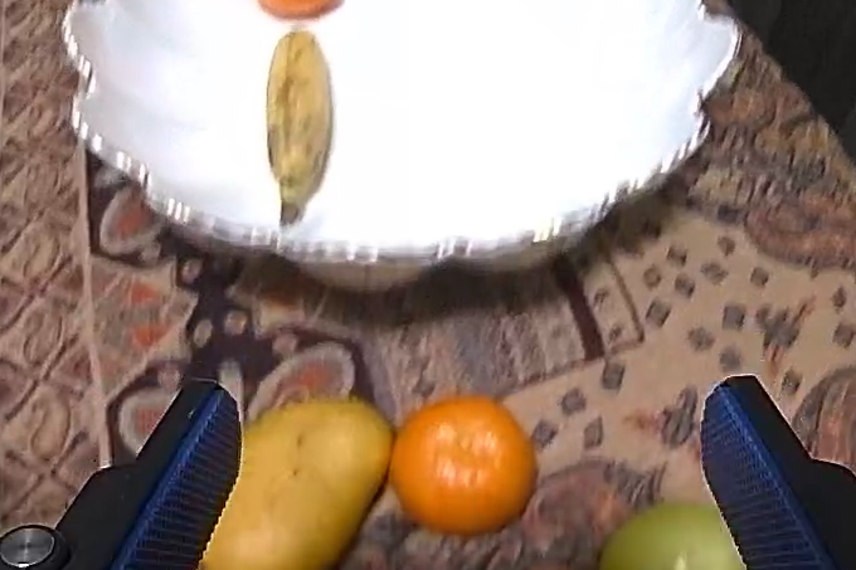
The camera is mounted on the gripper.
**Question:** the small orange fruit at column 461, row 469 vs the scalloped white bowl, which is further away
**Answer:** In terms of distance to the camera, between the small orange fruit at column 461, row 469 and the scalloped white bowl the larger belongs to the scalloped white bowl.

**Question:** Does the small orange fruit at column 461, row 469 surpass 3 inches in width?
**Answer:** no

